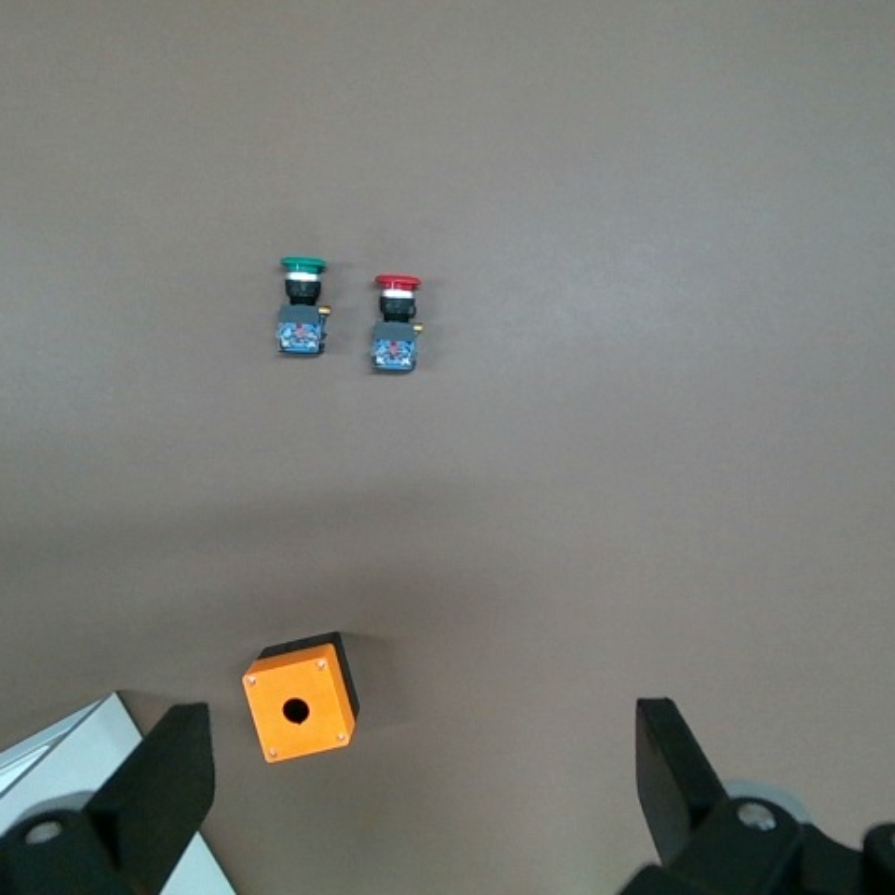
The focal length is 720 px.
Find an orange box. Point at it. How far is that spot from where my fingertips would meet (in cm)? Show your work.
Where the fingertips would meet: at (425, 713), depth ≈ 16.4 cm
Orange box: at (301, 690), depth ≈ 59.3 cm
Ahead = object depth − fingertip depth = 59.3 − 16.4 = 42.9 cm
Right of the fingertips ≈ -13.0 cm
Down from the fingertips ≈ 13.8 cm
Total distance = √(ahead² + right² + down²) = √(42.9² + (-13.0)² + 13.8²) = 46.9 cm
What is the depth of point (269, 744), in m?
0.60
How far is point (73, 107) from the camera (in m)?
0.60
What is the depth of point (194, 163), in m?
0.61
